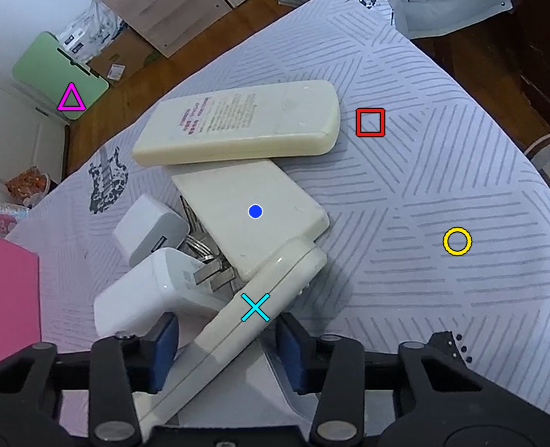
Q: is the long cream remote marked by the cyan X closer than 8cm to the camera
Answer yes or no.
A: no
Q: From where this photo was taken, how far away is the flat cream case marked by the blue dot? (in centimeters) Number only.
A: 20.4
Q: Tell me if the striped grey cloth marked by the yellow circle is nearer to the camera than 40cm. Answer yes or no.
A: yes
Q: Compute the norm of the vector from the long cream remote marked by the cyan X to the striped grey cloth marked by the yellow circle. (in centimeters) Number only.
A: 10.0
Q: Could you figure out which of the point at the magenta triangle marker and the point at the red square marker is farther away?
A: point at the magenta triangle marker
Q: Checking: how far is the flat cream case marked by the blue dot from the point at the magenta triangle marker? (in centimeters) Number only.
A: 245.3
